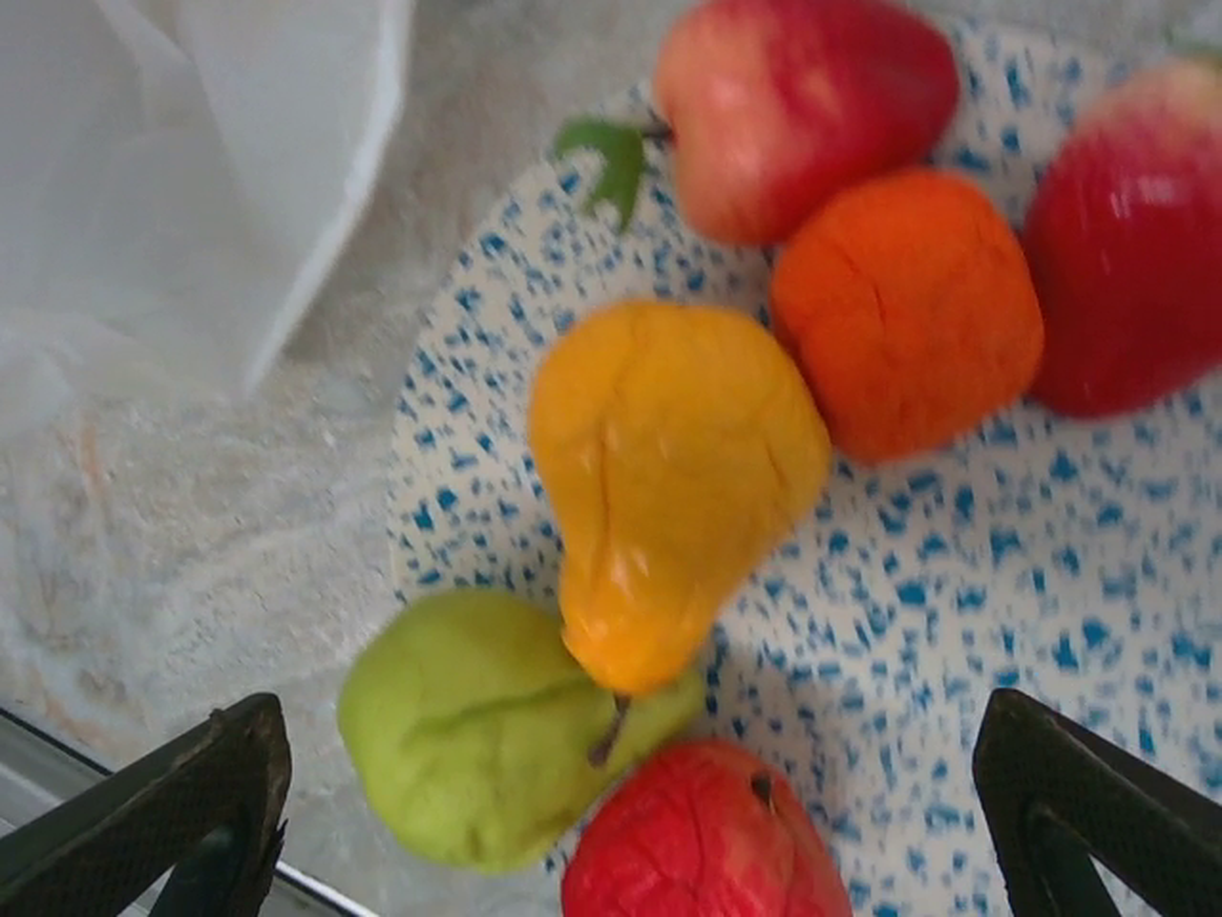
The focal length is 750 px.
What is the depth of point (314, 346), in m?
0.25
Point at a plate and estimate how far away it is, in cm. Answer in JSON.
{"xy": [1041, 558], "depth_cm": 18.5}
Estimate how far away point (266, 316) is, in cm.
25.3
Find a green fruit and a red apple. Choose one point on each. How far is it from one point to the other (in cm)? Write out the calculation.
Green fruit: pixel (472, 721), depth ≈ 15.9 cm
Red apple: pixel (1121, 234), depth ≈ 14.5 cm
Offset in the image plane ≈ 16.4 cm
Depth offset = 15.9 − 14.5 = 1.4 cm
Straight-line distance = √(offset in the image plane² + depth offset²) = √(16.4² + 1.4²) = 16.5 cm
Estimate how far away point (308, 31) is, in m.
0.25
